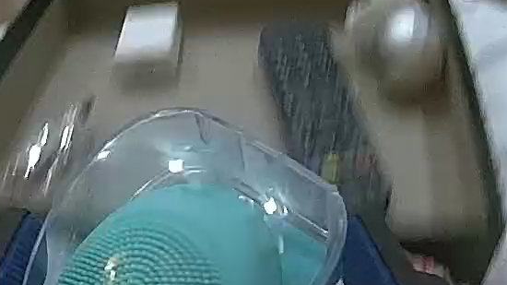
Q: Is the width of the white adapter at (149, 37) over 2.8 cm?
A: Yes.
Q: To end up at the silver ball ornament at (394, 32), should the white adapter at (149, 37) be nudged left or right?
A: Right.
Q: Horizontal direction for moving the black remote at (315, 101) to the white adapter at (149, 37)? (left/right)
A: Left.
Q: Up or down: where is the black remote at (315, 101) in the image relative to the white adapter at (149, 37)?
A: Down.
